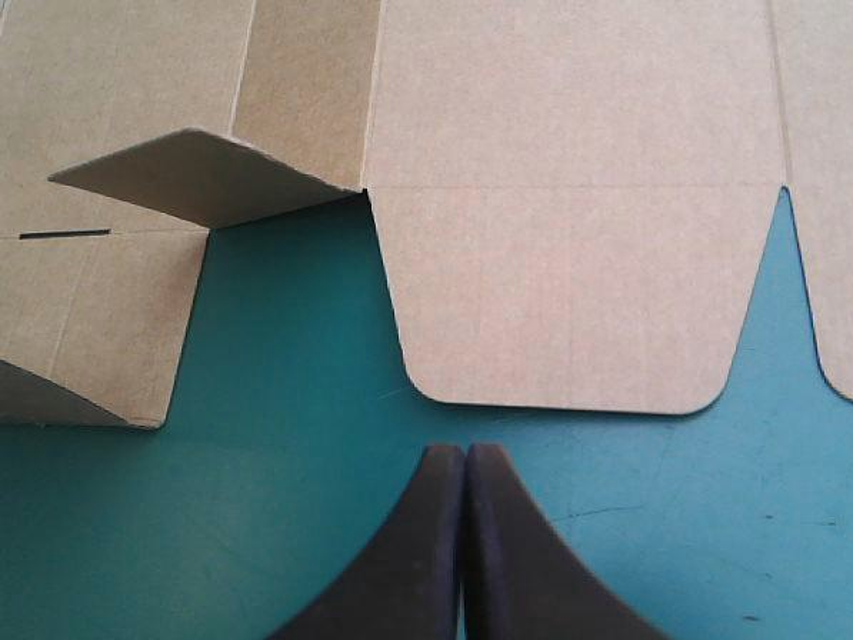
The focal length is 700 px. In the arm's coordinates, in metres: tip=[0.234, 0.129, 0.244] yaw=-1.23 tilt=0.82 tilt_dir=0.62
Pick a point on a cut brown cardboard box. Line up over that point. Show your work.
Cut brown cardboard box: pixel (573, 165)
Where the gripper would land: (577, 568)
Offset right in the image ≈ 0.009 m
Offset up in the image ≈ 0.174 m
Image right, in the arm's axes = (cos(yaw), sin(yaw)) = (cos(-1.23), sin(-1.23)) = (0.334, -0.942)
Image up, in the arm's axes = (-sin(yaw), cos(yaw)) = (0.942, 0.334)
Move = offset right · image right + offset up · image up = 0.009 · (0.334, -0.942) + 0.174 · (0.942, 0.334) = (0.167, 0.050) m
Goal = tip + move = (0.234, 0.129) + (0.167, 0.050) = (0.401, 0.179) m
Distance to move = √(0.167² + 0.050²) = 0.174 m
Lined up before the move (within 0.02 m)? 0.174 ≥ 0.02, so no
